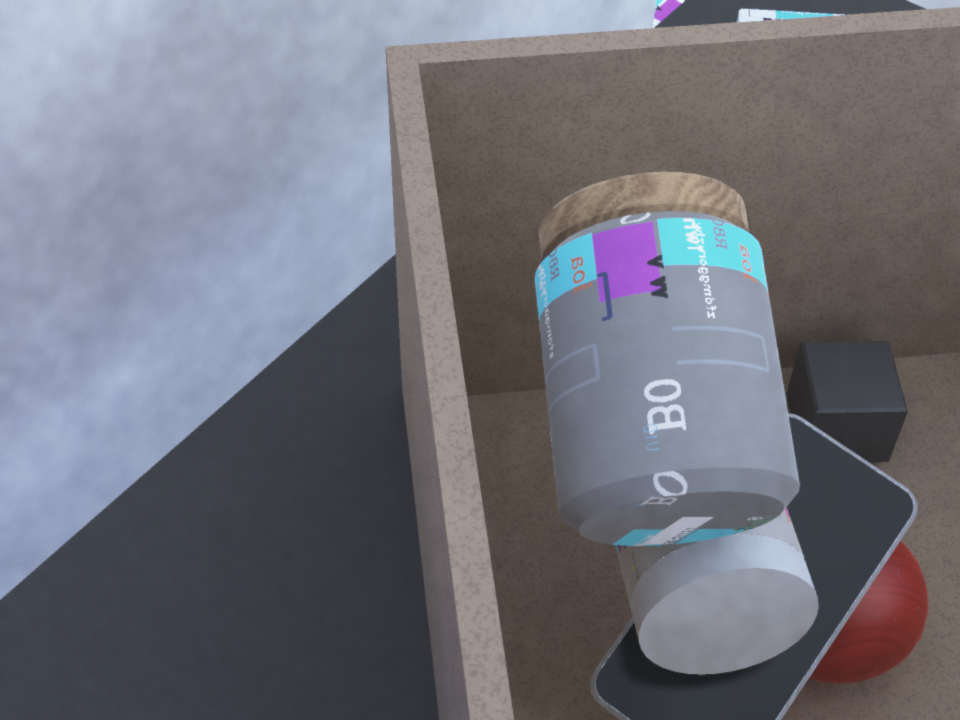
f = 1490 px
the spot at pixel (440, 190) camera range (millimetres): 646
sensor-to-spot at pixel (742, 717) distance (millimetres): 588
depth at the jar at (661, 363) (millimetres): 471
the cube at (850, 394) observed depth (millimetres): 708
the spot at pixel (591, 257) z distance from camera (millimetres): 492
